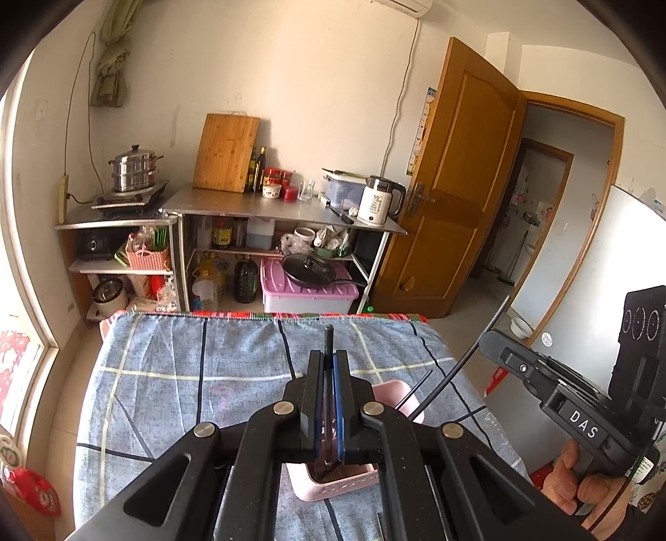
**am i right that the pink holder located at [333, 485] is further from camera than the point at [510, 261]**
Nope.

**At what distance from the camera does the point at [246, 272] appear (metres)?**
1.516 metres.

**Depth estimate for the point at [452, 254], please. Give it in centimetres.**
163.2 centimetres.

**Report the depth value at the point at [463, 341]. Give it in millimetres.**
1847 millimetres.

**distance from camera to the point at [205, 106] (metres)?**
1.005 metres.

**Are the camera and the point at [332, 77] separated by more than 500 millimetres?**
Yep.

